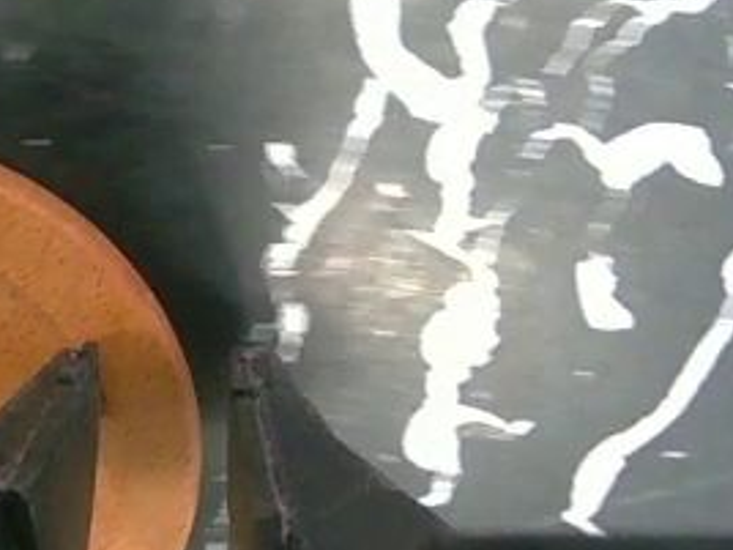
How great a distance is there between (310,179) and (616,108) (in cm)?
4.0

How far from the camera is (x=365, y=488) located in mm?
98

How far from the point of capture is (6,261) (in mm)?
142

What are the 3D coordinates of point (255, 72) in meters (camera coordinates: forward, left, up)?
(0.145, 0.014, 0.025)

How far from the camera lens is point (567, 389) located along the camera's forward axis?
17.1 cm

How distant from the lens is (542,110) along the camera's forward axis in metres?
0.154

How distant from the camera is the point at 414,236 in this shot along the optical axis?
157 mm

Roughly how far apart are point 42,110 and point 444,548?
0.384 ft

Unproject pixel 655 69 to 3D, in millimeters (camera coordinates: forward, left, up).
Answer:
(154, -36, 26)

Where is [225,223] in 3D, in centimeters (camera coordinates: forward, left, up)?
(15.2, 1.9, 0.7)

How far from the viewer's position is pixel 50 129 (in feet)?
0.470

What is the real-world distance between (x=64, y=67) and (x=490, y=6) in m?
0.053

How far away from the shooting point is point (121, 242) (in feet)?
0.493

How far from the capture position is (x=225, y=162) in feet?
0.488

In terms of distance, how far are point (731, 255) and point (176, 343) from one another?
76mm

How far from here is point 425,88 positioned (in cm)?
15.0

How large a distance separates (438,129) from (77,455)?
6.3cm
